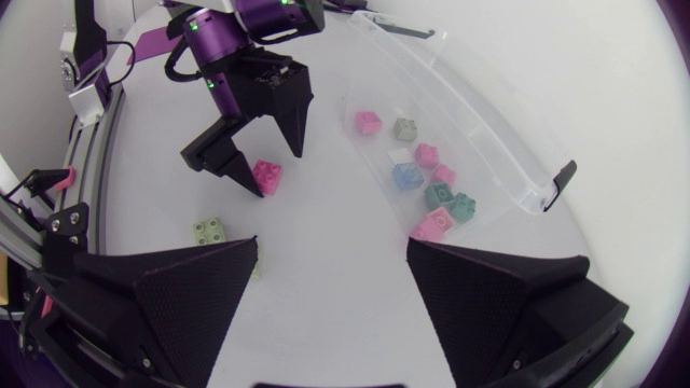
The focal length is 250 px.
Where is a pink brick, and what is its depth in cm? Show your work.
Location: (266, 171)
Endpoints: (260, 191), (270, 163)
Size in pixels = √((270 - 260)² + (191 - 163)²) = 30 px
Physical size ≈ 3.4 cm
Distance = focal length · physical size / size in pixels = 250 · 3.4 / 30 = 28.3 cm
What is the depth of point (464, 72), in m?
0.303
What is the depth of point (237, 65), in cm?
17.8
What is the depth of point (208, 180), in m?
0.273
